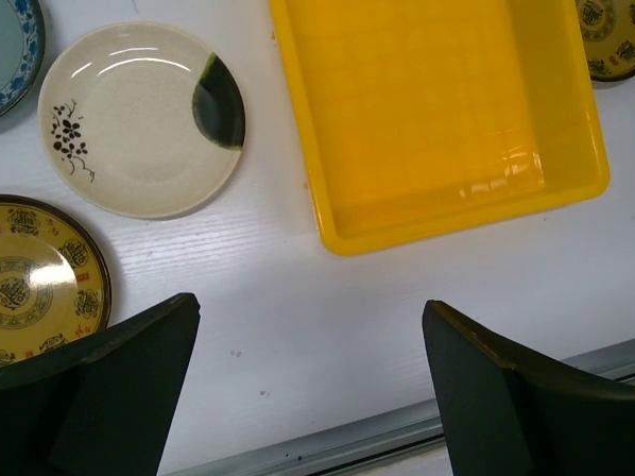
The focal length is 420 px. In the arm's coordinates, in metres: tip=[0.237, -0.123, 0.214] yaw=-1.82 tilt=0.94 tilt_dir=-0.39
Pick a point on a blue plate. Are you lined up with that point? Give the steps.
Blue plate: pixel (14, 23)
Spot straight below the gripper: (271, 289)
Offset right in the picture ≈ -0.197 m
Offset up in the picture ≈ 0.199 m
Picture right, in the arm's axes = (cos(yaw), sin(yaw)) = (cos(-1.82), sin(-1.82)) = (-0.247, -0.969)
Picture up, in the arm's axes = (-sin(yaw), cos(yaw)) = (0.969, -0.247)
Move = offset right × picture right + offset up × picture up = -0.197 × (-0.247, -0.969) + 0.199 × (0.969, -0.247) = (0.241, 0.142) m
Target = tip + move = (0.237, -0.123) + (0.241, 0.142) = (0.478, 0.019) m
Distance to move = √(0.241² + 0.142²) = 0.280 m
Lined up (within 0.02 m)? 0.280 ≥ 0.02, so no
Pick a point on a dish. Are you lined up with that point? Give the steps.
Dish: pixel (141, 111)
Spot straight below the gripper: (271, 289)
Offset right in the picture ≈ -0.106 m
Offset up in the picture ≈ 0.142 m
Picture right, in the arm's axes = (cos(yaw), sin(yaw)) = (cos(-1.82), sin(-1.82)) = (-0.247, -0.969)
Picture up, in the arm's axes = (-sin(yaw), cos(yaw)) = (0.969, -0.247)
Move = offset right × picture right + offset up × picture up = -0.106 × (-0.247, -0.969) + 0.142 × (0.969, -0.247) = (0.164, 0.068) m
Target = tip + move = (0.237, -0.123) + (0.164, 0.068) = (0.401, -0.055) m
Distance to move = √(0.164² + 0.068²) = 0.178 m
Lined up (within 0.02 m)? 0.178 ≥ 0.02, so no
